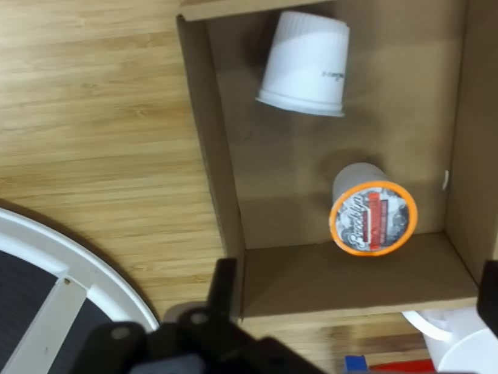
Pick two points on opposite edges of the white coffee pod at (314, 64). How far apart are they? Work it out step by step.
Actual size: about 3.9 cm
Edges: (268, 56), (345, 70)
Size in pixels = sqrt((345 - 268)^2 + (70 - 56)^2) = 78 px
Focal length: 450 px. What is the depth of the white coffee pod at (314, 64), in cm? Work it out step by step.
Depth = focal length * actual size / size in pixels = 450 * 3.9 / 78 = 22.5 cm
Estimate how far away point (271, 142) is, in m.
0.282
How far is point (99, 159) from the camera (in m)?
0.286
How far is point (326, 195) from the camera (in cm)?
30.2
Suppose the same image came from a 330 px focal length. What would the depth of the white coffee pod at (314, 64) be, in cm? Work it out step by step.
Depth = focal length * actual size / size in pixels = 330 * 3.9 / 78 = 16.5 cm
